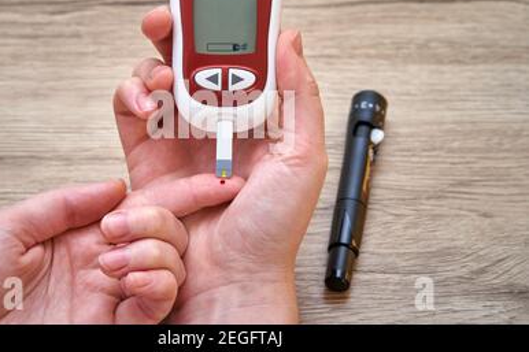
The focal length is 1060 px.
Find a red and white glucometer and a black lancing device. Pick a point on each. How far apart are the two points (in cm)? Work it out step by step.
Red and white glucometer: pixel (225, 33), depth ≈ 43.6 cm
Black lancing device: pixel (354, 185), depth ≈ 46.4 cm
Offset in the image plane ≈ 8.5 cm
Depth offset = 46.4 - 43.6 = 2.8 cm
Straight-line distance = sqrt(offset in the image plane^2 + depth offset^2) = sqrt(8.5^2 + 2.8^2) = 8.9 cm
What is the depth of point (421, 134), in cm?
48.8
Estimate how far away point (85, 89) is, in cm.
50.2
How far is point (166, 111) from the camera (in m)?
0.449
